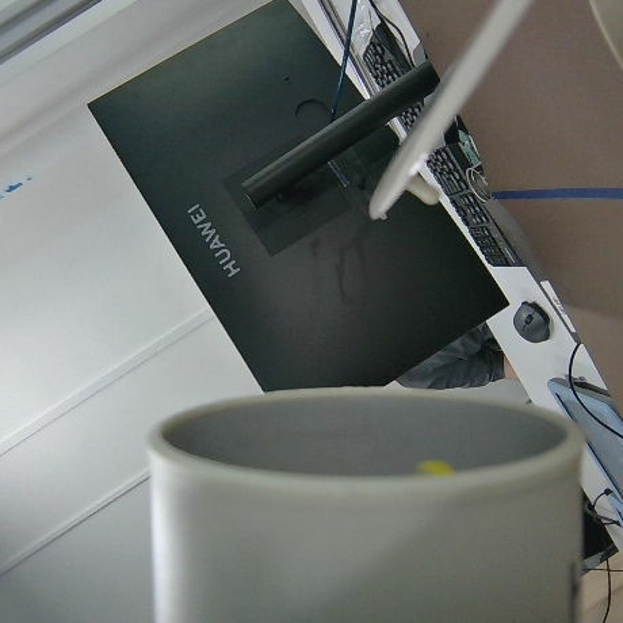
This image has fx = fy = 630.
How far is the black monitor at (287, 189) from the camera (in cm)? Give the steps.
Real span ~ 52.1 cm
Endpoints: (196, 43), (401, 372)
Apparent span = sqrt((401 - 196)**2 + (372 - 43)**2) = 388 px
Depth = focal length * real span / apparent span = 630 * 52.1 / 388 = 84.6 cm
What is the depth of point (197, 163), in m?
0.81
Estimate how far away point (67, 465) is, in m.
2.57
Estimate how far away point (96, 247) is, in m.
2.50
